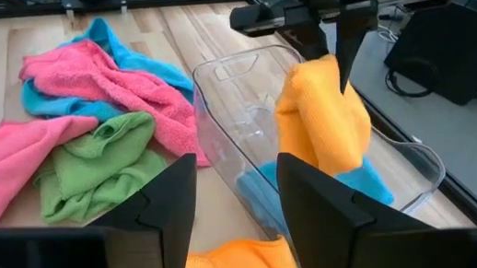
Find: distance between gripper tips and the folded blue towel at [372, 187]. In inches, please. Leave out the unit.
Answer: 11.9
